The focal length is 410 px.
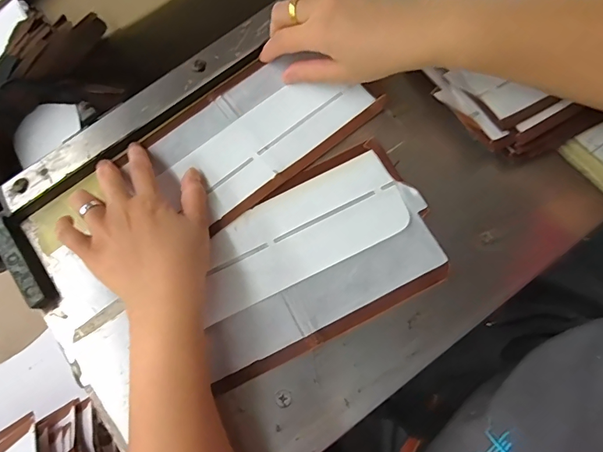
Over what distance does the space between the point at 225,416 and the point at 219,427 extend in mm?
24

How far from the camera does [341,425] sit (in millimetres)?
295

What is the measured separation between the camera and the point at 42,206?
0.33 meters

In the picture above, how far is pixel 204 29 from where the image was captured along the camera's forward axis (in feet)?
1.94

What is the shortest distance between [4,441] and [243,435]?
19.4cm

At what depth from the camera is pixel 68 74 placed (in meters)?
0.47

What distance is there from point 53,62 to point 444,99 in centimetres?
43.4

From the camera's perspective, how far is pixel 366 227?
1.081 feet

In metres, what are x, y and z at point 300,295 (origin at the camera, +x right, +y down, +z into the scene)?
(-0.002, 0.053, 0.313)

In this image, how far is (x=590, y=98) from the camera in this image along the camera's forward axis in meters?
0.30

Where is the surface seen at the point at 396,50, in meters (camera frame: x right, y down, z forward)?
(0.067, -0.126, 0.309)

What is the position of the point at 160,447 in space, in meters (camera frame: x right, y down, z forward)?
(-0.080, 0.125, 0.224)

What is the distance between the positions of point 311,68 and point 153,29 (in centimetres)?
34.5

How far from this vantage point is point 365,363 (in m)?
0.30

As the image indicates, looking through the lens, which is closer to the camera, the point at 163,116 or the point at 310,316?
the point at 310,316

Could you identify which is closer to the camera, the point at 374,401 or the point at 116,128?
the point at 374,401

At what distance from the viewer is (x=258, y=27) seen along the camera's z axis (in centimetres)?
36.7

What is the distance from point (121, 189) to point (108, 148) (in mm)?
63

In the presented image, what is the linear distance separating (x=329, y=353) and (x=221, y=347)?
3.12 inches

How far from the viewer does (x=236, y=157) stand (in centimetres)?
34.2
